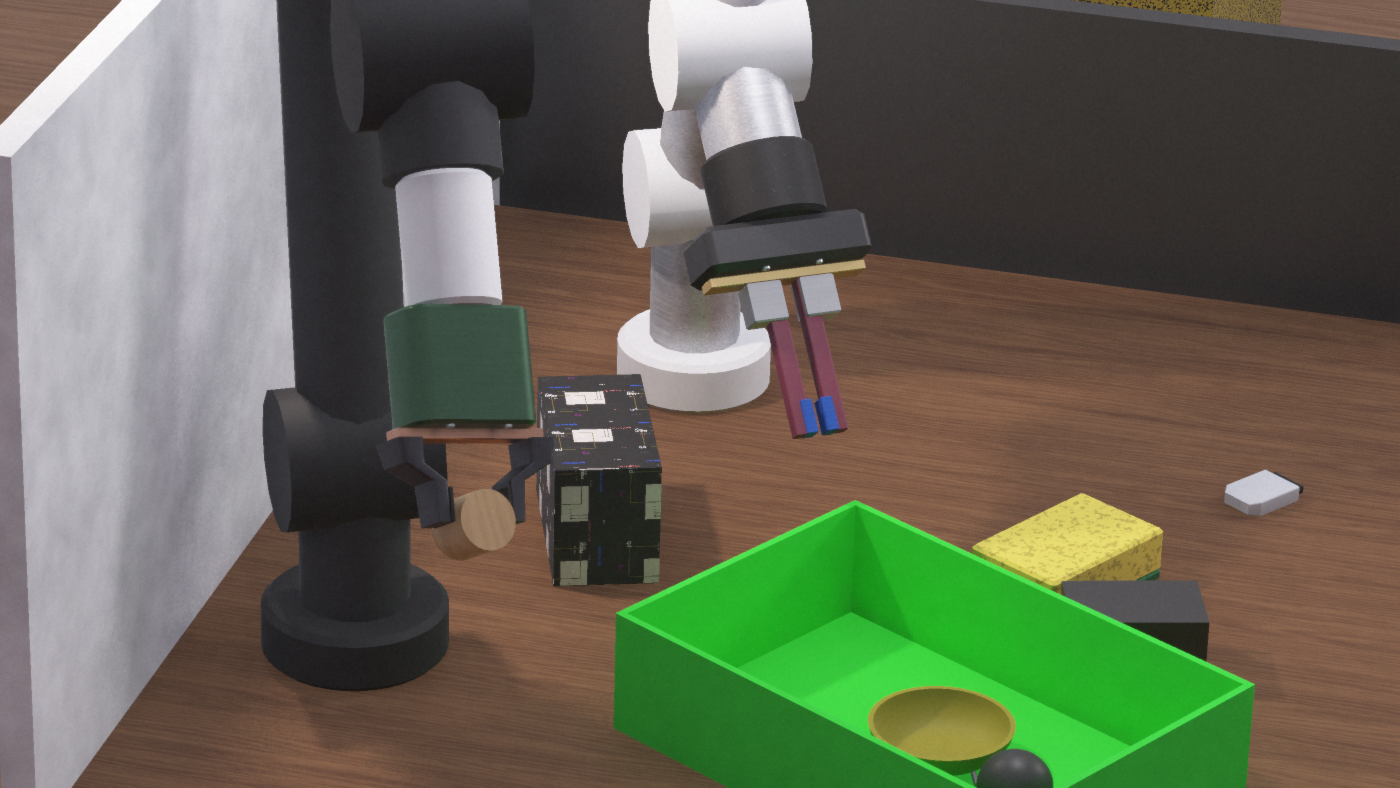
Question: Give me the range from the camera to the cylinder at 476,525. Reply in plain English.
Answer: It's 2.57 meters away.

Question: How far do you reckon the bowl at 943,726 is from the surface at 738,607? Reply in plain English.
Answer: I get 0.14 meters.

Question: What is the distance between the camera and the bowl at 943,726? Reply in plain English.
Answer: Looks like 2.86 meters.

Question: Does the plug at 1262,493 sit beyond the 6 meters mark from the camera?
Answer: no

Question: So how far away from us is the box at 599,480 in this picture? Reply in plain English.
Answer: Estimated at 2.99 meters.

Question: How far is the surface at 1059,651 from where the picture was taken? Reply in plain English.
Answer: I'd estimate 2.87 meters.

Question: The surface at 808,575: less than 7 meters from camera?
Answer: yes

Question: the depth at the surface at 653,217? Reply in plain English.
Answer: Close to 3.16 meters.

